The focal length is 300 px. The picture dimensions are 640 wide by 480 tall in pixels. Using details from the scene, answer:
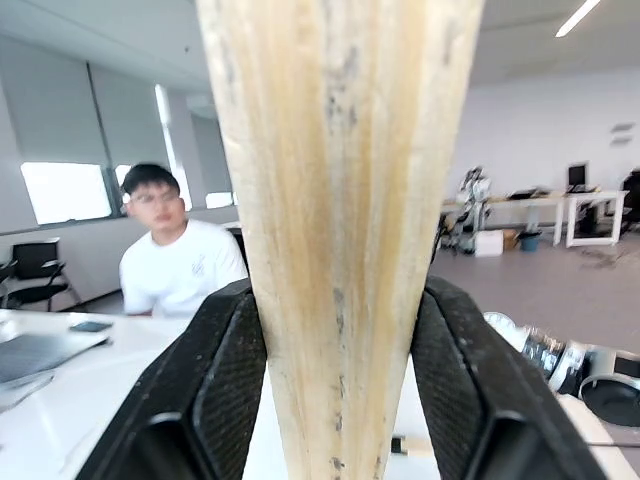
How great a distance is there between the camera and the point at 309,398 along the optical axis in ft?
0.290

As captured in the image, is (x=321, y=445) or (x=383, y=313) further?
(x=321, y=445)

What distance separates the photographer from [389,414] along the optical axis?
0.315 ft

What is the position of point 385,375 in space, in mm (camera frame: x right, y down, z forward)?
(15, 32, 85)

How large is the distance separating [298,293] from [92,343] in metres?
1.033

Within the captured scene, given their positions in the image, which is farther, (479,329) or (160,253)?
(160,253)

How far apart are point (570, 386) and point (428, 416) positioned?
40.6 cm

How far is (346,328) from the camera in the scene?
75mm

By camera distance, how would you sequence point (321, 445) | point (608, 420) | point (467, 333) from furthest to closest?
point (608, 420)
point (321, 445)
point (467, 333)

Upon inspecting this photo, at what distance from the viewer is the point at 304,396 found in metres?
0.088

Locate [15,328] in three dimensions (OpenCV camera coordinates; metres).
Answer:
(-1.021, 0.222, 0.974)

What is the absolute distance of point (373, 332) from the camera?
0.249 feet

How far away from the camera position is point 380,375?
0.084m

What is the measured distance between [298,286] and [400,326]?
0.092ft

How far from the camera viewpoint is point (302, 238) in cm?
6.4

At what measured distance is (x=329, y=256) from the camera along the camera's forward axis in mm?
65

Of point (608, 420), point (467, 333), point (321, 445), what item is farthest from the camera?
point (608, 420)

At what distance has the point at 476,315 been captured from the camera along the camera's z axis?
2.64 inches

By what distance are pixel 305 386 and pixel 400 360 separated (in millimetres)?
28

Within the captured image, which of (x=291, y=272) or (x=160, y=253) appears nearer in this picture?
(x=291, y=272)

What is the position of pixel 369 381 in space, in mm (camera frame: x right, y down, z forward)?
(11, 34, 84)

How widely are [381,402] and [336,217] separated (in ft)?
0.198

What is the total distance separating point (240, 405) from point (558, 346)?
44.3 centimetres
